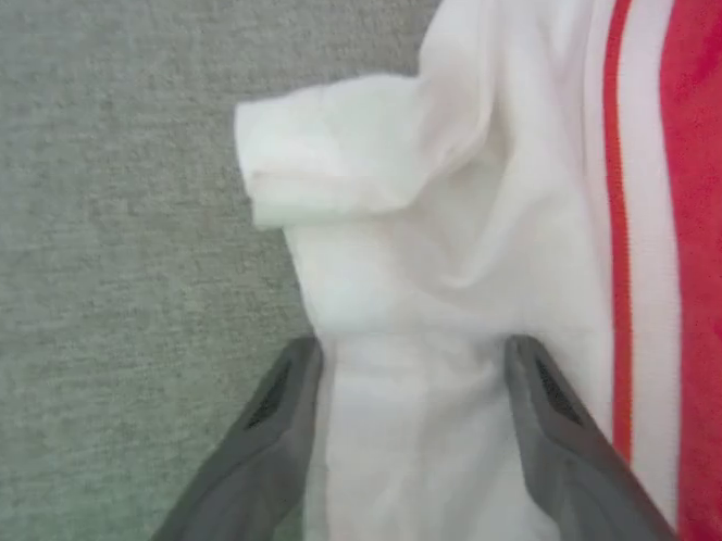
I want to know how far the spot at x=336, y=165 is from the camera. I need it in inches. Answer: That's 3.9 inches.
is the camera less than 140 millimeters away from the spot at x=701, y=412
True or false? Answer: True
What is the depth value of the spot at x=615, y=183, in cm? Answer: The camera is 10.7 centimeters from the spot at x=615, y=183.
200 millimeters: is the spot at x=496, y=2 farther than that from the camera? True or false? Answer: False
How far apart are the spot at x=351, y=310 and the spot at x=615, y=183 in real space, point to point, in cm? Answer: Just about 6.1 centimeters.
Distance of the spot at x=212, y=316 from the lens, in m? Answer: It's about 0.097 meters away.
